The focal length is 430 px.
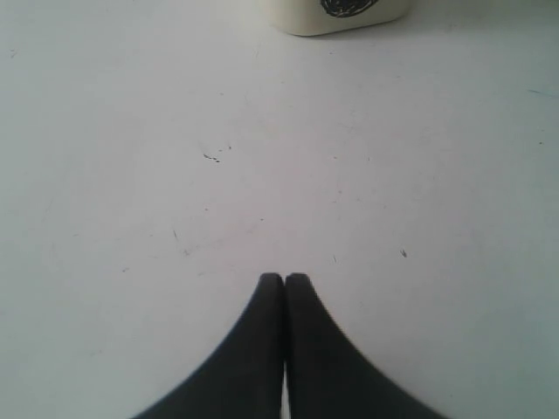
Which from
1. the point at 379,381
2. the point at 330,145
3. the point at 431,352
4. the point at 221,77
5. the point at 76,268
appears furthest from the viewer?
the point at 221,77

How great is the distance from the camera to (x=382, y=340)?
23.0 centimetres

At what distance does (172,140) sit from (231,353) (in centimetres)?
30.2

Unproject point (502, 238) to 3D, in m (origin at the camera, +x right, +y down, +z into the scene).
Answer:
(0.145, 0.031, 0.280)

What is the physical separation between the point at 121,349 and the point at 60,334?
0.037 meters

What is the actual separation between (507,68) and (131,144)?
1.152ft

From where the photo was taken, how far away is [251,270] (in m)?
0.268

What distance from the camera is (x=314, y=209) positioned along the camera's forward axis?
0.302 metres

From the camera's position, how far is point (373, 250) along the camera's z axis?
10.83 inches

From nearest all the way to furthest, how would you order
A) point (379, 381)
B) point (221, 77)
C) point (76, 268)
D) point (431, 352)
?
point (379, 381) → point (431, 352) → point (76, 268) → point (221, 77)

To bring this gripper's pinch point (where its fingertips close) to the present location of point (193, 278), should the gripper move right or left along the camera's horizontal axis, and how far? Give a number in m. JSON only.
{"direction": "left", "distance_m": 0.053}

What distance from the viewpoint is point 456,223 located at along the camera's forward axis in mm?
290

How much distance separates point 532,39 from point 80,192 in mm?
448

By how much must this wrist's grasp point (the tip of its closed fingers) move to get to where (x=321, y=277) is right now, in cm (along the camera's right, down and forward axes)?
(2.5, 2.1, 14.2)

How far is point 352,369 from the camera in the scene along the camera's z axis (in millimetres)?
72

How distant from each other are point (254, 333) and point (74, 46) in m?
0.466

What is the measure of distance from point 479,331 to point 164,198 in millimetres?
218

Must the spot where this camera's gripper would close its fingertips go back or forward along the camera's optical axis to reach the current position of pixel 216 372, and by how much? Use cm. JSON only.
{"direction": "back", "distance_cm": 5.0}

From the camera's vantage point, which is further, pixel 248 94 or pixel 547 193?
pixel 248 94

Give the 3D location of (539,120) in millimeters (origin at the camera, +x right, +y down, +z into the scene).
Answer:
(219, -59, 364)

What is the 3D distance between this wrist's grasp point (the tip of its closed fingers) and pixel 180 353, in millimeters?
137

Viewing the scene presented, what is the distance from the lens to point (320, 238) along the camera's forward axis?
11.15 inches

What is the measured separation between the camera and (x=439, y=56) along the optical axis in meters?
0.426

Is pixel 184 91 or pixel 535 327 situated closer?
pixel 535 327

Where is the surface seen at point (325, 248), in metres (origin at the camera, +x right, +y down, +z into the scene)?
(0.031, 0.038, 0.278)

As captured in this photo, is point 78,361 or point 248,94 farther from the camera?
point 248,94

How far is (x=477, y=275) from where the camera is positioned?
0.259 metres
